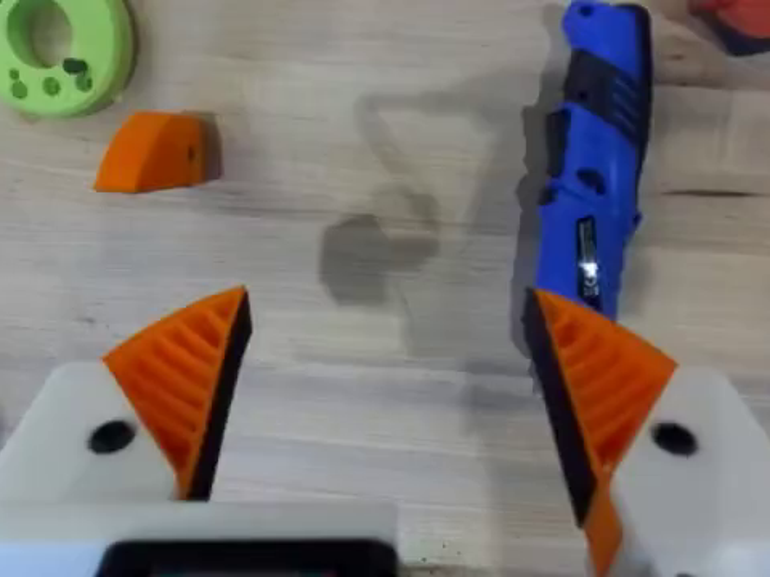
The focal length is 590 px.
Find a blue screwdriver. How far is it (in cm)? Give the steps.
Location: (595, 145)
Edges: (547, 154), (642, 164)
Span in pixels = sqrt((642 - 547)**2 + (164 - 154)**2) = 96 px
True span ~ 4.9 cm
Depth = focal length * true span / span in pixels = 590 * 4.9 / 96 = 30.1 cm
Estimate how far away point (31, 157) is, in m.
0.356
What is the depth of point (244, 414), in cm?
38.7
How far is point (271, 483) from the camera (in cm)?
39.7
